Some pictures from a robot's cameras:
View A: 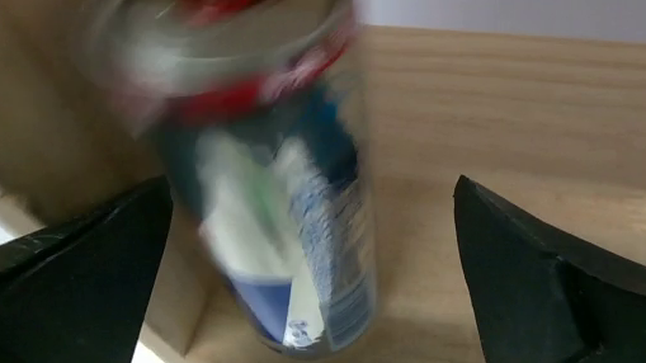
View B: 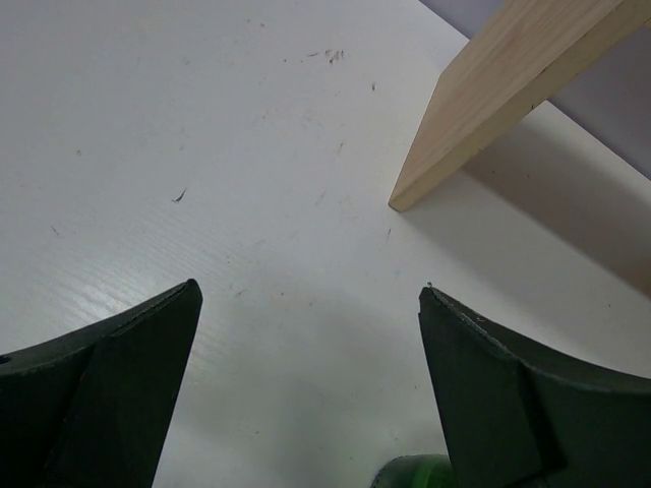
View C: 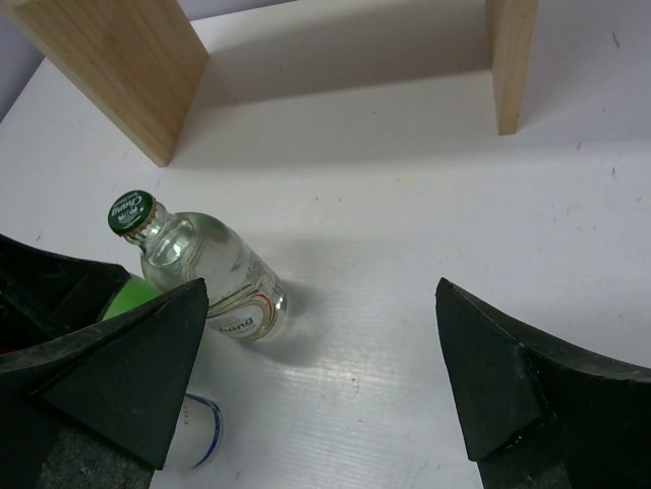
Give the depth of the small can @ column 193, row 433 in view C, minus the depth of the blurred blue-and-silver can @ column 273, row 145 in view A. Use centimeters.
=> 17.8 centimeters
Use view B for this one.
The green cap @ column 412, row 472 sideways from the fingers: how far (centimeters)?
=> right 5.7 centimeters
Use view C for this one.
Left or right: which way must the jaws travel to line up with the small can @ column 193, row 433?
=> left
